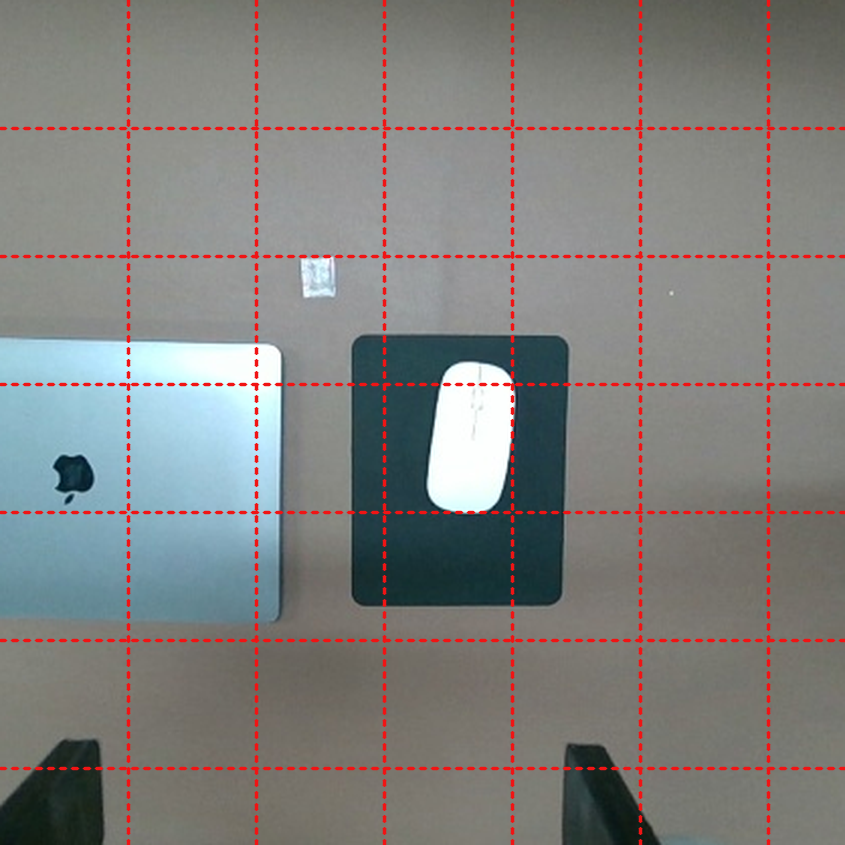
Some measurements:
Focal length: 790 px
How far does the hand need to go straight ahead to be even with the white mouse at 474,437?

17.1 in

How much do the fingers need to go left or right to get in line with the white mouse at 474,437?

Right 3.0 in

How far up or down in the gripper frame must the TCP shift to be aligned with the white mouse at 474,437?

Up 1.8 in

